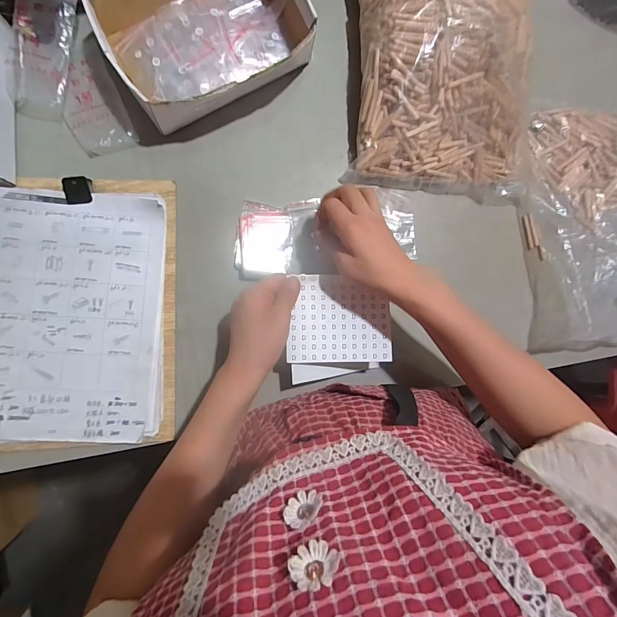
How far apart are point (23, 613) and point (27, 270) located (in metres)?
1.368

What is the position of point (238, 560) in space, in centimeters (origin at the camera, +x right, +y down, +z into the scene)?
(-4.2, 14.6, 20.9)

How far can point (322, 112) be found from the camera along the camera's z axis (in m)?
0.452

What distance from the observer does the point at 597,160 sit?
0.504m

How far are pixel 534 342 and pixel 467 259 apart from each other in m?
0.150

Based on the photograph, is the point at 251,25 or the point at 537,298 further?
the point at 537,298

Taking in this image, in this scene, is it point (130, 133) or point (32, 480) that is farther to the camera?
point (32, 480)

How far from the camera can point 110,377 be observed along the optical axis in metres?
0.402

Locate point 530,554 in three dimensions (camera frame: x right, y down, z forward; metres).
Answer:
(0.105, 0.116, 0.173)

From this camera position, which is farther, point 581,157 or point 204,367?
point 581,157

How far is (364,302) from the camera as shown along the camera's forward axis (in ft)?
1.324

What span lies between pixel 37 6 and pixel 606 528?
71.2 centimetres

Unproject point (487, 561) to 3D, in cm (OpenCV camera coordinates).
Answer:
(8.7, 12.2, 17.7)

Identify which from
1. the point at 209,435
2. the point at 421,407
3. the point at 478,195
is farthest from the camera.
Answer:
the point at 478,195

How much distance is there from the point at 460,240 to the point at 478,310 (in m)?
0.104

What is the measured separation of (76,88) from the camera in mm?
387

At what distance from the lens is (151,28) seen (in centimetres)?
40.6

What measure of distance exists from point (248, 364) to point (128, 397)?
0.177m

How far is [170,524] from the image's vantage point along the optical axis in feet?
1.042

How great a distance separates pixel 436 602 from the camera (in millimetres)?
176

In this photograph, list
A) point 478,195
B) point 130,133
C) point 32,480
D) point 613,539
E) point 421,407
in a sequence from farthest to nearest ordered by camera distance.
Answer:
point 32,480 → point 478,195 → point 130,133 → point 421,407 → point 613,539

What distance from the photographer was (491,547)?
18.0 centimetres

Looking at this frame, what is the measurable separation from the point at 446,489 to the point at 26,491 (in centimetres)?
140.7
